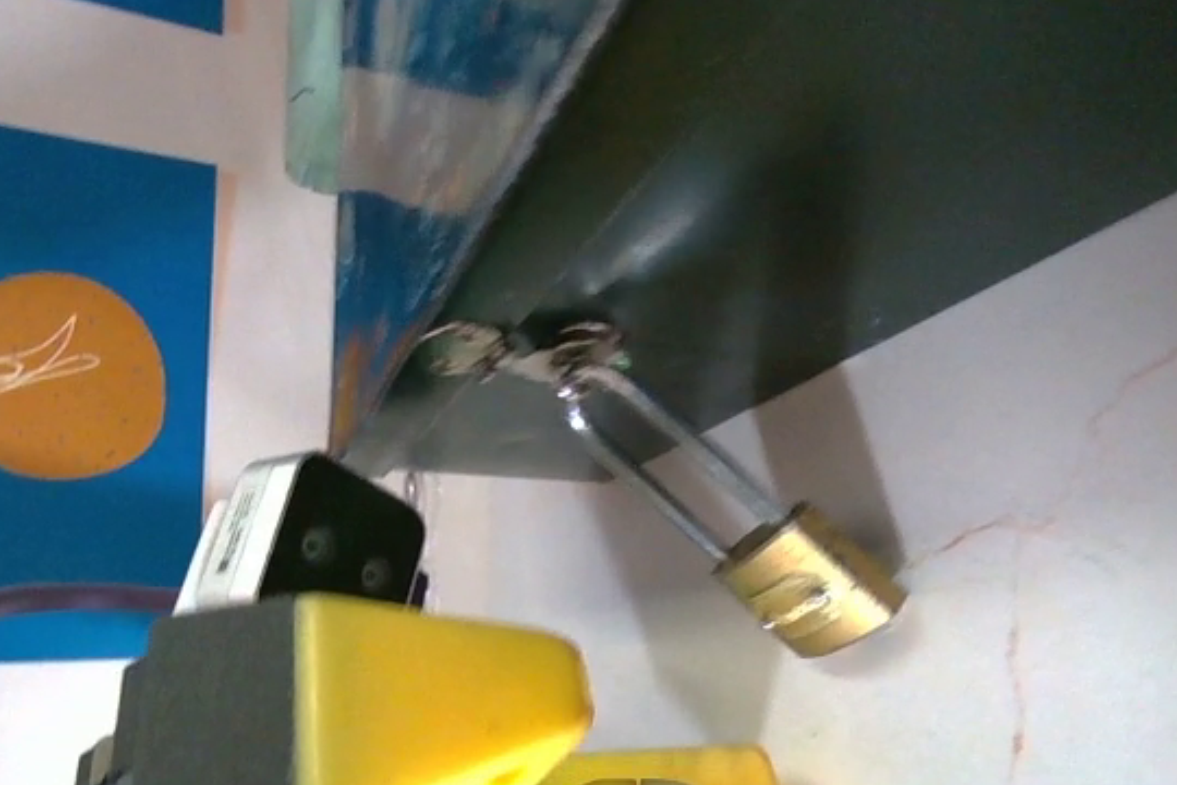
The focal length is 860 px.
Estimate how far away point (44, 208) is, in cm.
66.5
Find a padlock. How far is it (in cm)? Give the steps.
Position in the image: (809, 583)
Endpoints: (563, 375), (867, 633)
Apparent size = sqrt((867 - 563)^2 + (633 - 375)^2) = 399 px
True size ≈ 7.2 cm
Distance from the camera = focal length * true size / apparent size = 860 * 7.2 / 399 = 15.5 cm
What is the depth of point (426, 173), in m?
0.14
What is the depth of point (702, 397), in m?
0.19
